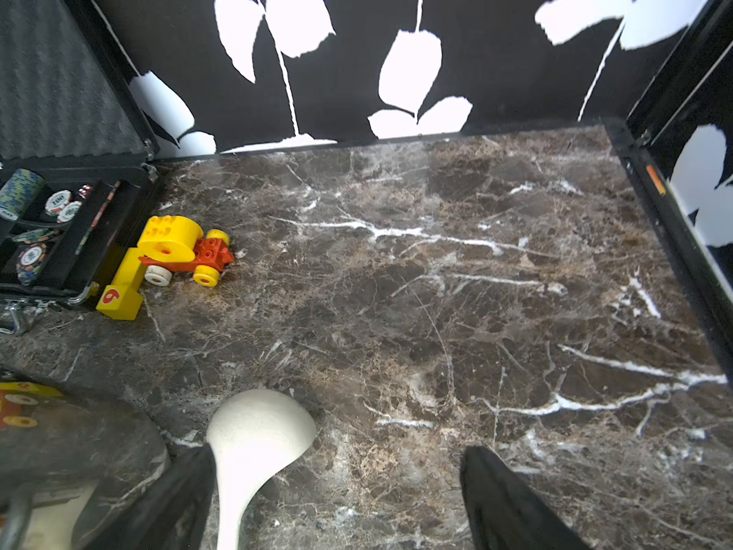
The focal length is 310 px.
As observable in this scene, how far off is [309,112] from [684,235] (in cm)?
47.3

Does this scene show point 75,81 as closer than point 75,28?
No

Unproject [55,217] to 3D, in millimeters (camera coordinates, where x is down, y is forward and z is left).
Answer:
(-80, 413, 467)

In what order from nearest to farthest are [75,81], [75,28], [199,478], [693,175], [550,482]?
[199,478], [550,482], [75,28], [75,81], [693,175]

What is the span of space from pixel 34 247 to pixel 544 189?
65.1cm

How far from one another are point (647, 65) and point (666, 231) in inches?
7.79

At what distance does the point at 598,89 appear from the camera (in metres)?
0.433

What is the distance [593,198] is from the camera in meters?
0.377

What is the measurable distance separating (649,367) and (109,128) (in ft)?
2.140

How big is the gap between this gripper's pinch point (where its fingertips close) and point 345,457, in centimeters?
19.0

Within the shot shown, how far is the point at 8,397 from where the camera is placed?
147 mm

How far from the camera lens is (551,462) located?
252 millimetres

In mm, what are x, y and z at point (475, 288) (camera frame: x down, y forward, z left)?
(14, 331, -110)

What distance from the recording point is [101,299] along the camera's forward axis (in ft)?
1.035

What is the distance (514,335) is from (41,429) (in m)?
0.357

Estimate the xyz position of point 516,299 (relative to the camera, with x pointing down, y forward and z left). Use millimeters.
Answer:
(23, 322, -146)

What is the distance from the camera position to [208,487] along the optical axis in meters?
0.086

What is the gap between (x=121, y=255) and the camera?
36.0 centimetres

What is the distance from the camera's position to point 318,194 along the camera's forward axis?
0.409 m

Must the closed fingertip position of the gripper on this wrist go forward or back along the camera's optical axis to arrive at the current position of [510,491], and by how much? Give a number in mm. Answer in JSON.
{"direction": "back", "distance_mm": 19}

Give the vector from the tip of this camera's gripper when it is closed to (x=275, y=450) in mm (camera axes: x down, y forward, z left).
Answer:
(68, 125, 58)

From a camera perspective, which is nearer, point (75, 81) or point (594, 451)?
point (594, 451)

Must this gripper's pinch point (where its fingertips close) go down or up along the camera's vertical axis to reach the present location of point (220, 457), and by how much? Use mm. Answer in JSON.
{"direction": "down", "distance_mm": 74}

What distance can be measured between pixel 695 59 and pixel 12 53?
0.785 metres

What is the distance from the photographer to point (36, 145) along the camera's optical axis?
0.415m

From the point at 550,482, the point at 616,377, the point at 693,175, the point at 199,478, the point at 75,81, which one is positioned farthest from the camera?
the point at 693,175

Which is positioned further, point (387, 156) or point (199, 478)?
point (387, 156)
